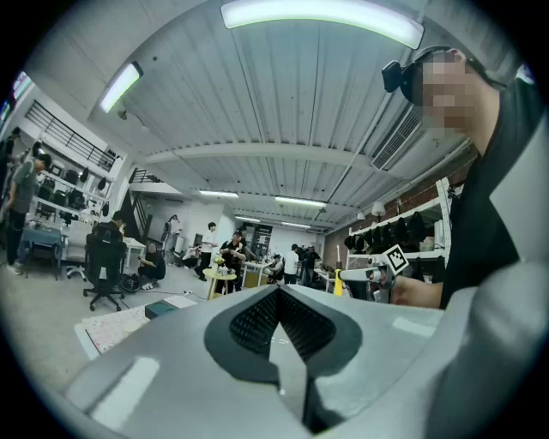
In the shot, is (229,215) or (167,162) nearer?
(167,162)

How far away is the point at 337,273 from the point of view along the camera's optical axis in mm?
311

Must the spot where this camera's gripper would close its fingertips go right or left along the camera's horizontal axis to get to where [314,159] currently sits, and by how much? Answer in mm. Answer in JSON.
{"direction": "right", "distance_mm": 578}

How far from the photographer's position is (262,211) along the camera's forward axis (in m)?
5.231

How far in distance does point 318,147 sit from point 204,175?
299.0cm

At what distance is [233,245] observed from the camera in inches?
95.34

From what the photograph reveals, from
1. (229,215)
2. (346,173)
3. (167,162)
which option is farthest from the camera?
(229,215)

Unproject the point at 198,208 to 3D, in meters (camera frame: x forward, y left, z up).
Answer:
(4.793, 3.103, 0.472)

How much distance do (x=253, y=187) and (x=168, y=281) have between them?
3252mm

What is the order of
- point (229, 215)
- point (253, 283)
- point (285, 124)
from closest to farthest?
point (285, 124) < point (253, 283) < point (229, 215)

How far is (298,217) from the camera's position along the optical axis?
4924 mm

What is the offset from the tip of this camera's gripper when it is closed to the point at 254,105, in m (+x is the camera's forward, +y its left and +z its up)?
(1.144, 0.263, 1.452)

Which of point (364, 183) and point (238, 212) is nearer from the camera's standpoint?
point (364, 183)

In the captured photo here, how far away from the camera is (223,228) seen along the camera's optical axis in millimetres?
4841

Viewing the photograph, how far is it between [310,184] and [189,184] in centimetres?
398.2

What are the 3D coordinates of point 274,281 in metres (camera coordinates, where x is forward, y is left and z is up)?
(4.235, 0.018, -2.118)

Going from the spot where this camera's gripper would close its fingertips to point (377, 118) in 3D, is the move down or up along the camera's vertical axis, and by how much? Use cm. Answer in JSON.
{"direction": "up", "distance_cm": 109.6}

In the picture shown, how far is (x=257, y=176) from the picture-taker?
2927 mm

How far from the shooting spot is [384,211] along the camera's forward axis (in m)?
1.591

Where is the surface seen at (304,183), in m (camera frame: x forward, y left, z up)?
(2.907, -0.683, 0.848)

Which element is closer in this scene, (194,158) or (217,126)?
(217,126)

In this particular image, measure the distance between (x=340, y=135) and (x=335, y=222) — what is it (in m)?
3.888

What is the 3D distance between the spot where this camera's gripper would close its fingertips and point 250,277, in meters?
4.052

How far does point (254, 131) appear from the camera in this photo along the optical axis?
1.694 meters

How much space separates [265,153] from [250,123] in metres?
0.512

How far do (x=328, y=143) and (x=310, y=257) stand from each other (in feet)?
11.733

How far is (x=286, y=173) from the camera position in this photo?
265.6cm
